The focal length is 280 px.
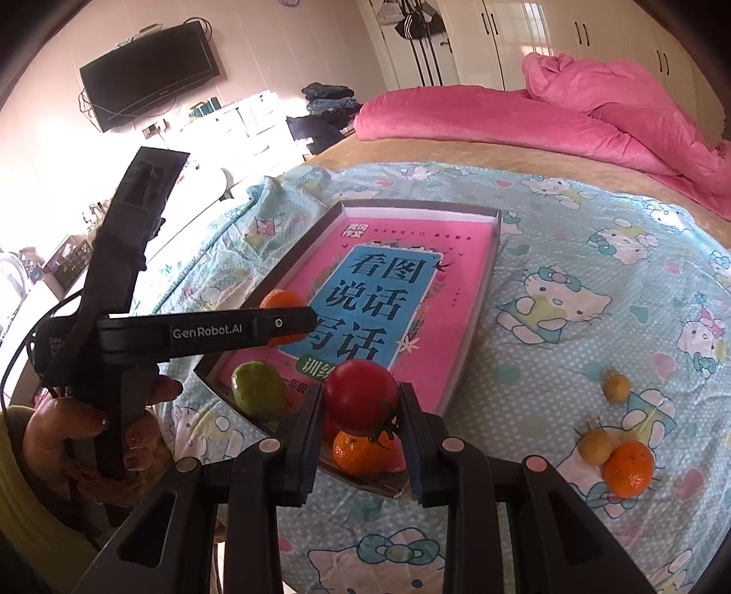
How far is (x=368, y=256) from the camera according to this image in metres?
0.322

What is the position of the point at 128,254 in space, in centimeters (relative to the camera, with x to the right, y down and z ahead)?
(-10.4, -2.9, 8.9)

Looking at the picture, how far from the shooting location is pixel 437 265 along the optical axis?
281mm

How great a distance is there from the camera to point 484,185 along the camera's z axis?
0.384 m

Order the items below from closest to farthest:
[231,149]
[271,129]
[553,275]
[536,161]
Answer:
[553,275], [536,161], [231,149], [271,129]

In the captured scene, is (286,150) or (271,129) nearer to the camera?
(271,129)

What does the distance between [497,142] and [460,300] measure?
552 mm

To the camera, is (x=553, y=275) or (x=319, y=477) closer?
(x=319, y=477)

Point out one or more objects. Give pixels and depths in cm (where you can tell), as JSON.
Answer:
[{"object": "small yellowish fruit", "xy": [596, 446]}, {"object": "bed", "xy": [457, 160], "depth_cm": 46.0}, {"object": "shallow grey box", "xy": [484, 293], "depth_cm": 21.7}, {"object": "pink quilt", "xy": [548, 119], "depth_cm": 43.3}, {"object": "pale blue cartoon-cat sheet", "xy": [571, 283], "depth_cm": 22.6}]

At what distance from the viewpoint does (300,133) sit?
1.387 meters

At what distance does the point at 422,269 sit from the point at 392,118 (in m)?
0.640

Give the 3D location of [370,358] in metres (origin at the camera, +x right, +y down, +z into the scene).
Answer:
(0.006, 0.032, 0.232)

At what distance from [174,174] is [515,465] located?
182mm

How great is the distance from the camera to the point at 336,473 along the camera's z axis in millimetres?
153

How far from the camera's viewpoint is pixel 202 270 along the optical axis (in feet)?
1.468

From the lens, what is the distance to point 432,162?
46.2 cm

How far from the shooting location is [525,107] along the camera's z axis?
0.477m

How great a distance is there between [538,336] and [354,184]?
42.6 centimetres
